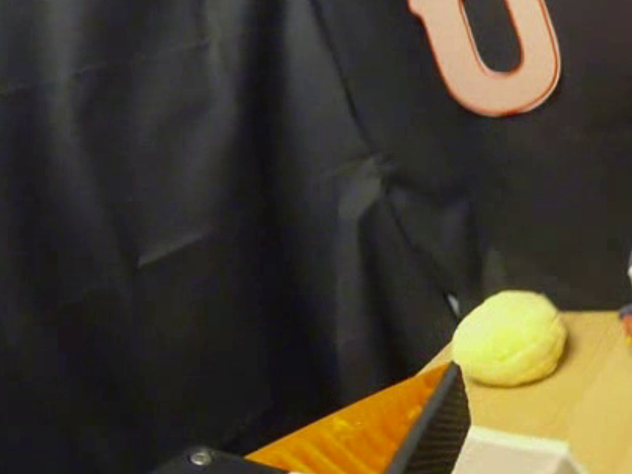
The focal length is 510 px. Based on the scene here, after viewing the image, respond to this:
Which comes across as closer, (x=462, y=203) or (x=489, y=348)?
(x=489, y=348)

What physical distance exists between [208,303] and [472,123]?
2.196 ft

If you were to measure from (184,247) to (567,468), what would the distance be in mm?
827

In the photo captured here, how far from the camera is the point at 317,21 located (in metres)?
1.136

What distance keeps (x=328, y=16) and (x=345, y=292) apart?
72.8cm

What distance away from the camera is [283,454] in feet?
0.381

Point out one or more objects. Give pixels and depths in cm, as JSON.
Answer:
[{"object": "yellow bun-shaped toy", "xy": [509, 337], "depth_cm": 62.5}]

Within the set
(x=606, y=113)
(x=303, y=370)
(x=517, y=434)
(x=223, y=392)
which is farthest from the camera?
(x=303, y=370)

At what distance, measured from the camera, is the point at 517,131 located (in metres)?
0.857

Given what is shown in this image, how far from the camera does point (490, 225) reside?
1.069 meters

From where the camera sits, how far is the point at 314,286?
1.198 metres

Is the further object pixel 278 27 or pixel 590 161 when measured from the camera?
pixel 278 27

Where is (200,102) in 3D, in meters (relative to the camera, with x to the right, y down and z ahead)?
(-0.262, -0.290, 1.029)

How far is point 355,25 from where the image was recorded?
1.067 m

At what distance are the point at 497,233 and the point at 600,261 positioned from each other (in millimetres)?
269

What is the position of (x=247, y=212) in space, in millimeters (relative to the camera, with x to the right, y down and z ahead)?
(-146, -51, 1073)

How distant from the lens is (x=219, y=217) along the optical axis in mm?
1036

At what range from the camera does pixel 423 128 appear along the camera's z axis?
3.490 ft
